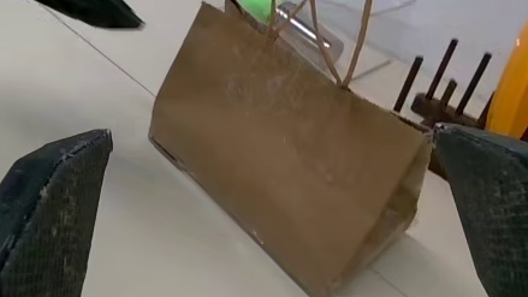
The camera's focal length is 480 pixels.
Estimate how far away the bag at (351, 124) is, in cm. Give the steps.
Real size ~ 16.8 cm
Edge pixels: (236, 12), (419, 190)
Size in the image = sqrt((419 - 236)**2 + (190 - 12)**2) = 255 px
Depth = focal length * real size / size in the image = 480 * 16.8 / 255 = 31.6 cm
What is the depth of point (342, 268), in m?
0.280
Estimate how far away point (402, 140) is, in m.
0.261
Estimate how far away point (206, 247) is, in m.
0.310
